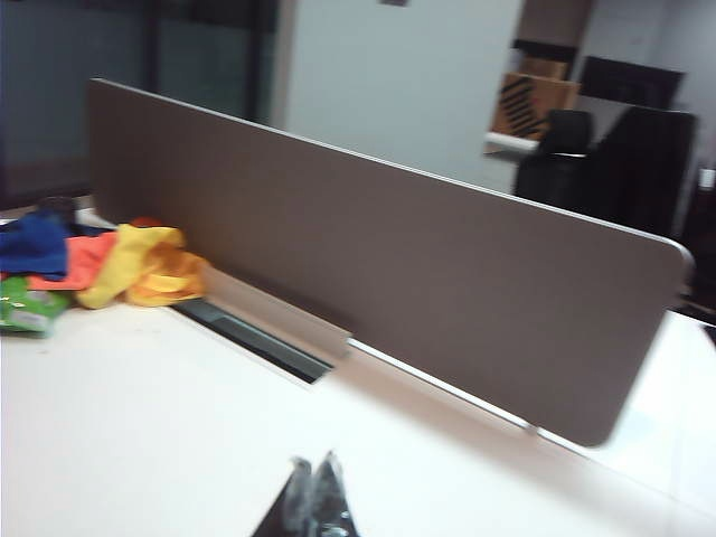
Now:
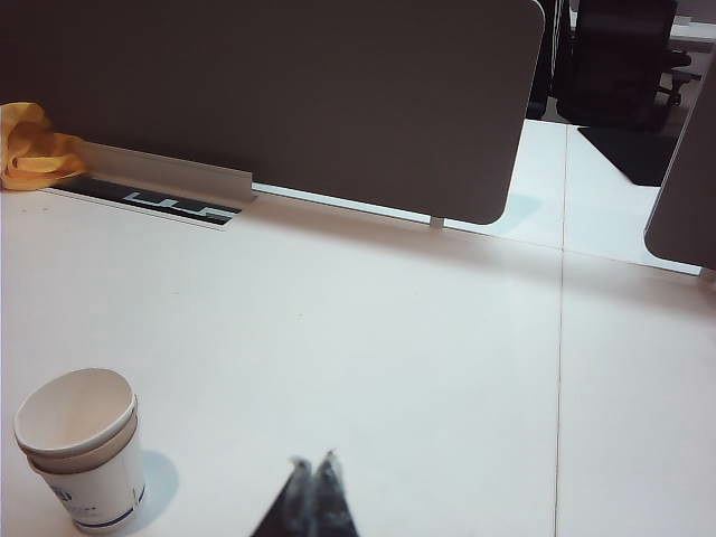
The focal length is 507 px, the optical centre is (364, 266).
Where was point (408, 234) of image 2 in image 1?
[498, 435]
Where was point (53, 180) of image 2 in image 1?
[172, 300]
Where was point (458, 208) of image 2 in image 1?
[558, 423]
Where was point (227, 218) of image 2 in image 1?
[317, 376]
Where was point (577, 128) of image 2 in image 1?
[704, 326]
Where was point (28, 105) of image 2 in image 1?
[170, 230]
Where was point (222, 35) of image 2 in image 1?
[351, 208]
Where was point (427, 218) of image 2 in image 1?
[522, 422]
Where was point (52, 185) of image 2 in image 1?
[170, 304]
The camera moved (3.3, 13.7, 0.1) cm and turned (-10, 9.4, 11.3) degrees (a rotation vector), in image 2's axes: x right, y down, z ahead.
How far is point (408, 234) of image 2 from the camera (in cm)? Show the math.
In image 1: (498, 435)
Lens distortion: small
Without the rotation = (498, 435) rotated by (10, -9.4, -11.3) degrees = (429, 319)
Disparity in y = 319 - 234 = 85 px
Pixels from centre = 319 - 266 = 53 px
Depth = (focal length · move down - pixels from centre · move ahead) / disparity = (507 · 13.7 - 53 · 0.1) / 85 = (6945.9 - 5.3) / 85 = 6940.6 / 85 = 81.7 cm
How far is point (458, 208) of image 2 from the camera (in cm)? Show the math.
In image 1: (558, 423)
Lens distortion: small
Without the rotation = (558, 423) rotated by (10, -9.4, -11.3) degrees = (480, 296)
Disparity in y = 296 - 208 = 88 px
Pixels from centre = 296 - 266 = 30 px
Depth = (focal length · move down - pixels from centre · move ahead) / disparity = (507 · 13.7 - 30 · 0.1) / 88 = (6945.9 - 3) / 88 = 6942.9 / 88 = 78.9 cm
